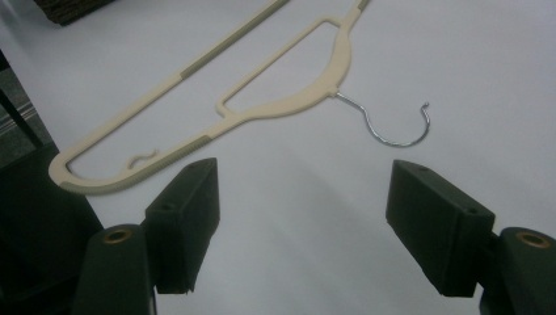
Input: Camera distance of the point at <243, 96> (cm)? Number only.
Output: 24.9
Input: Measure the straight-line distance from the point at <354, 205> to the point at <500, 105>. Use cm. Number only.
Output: 14.2
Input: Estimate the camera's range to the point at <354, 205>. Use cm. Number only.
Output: 19.4
